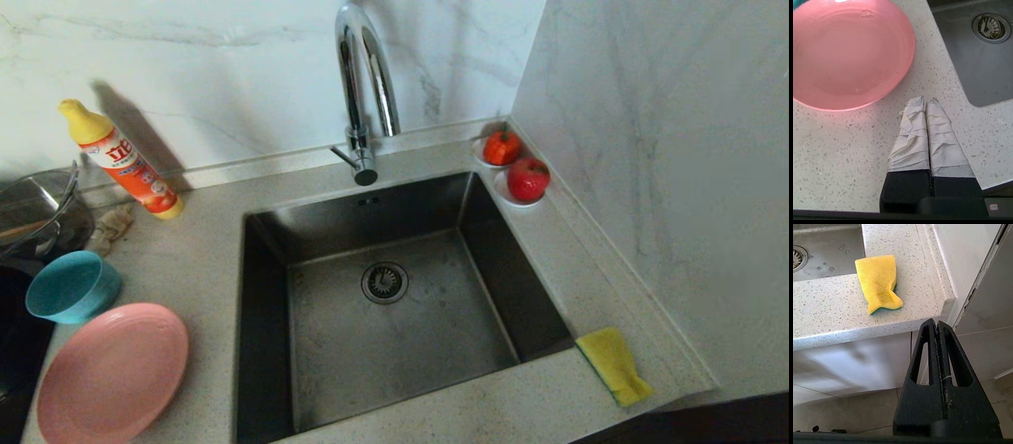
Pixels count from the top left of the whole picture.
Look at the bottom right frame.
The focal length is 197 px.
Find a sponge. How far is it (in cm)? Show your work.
Location: (880, 284)
Endpoints: (861, 287), (896, 281)
Size in pixels = sqrt((896 - 861)^2 + (287 - 281)^2) = 36 px
Physical size: about 5.0 cm
Distance = focal length * physical size / size in pixels = 197 * 5.0 / 36 = 27.4 cm
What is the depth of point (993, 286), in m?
0.217
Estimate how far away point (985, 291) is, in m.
0.223
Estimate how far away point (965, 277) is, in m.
0.231
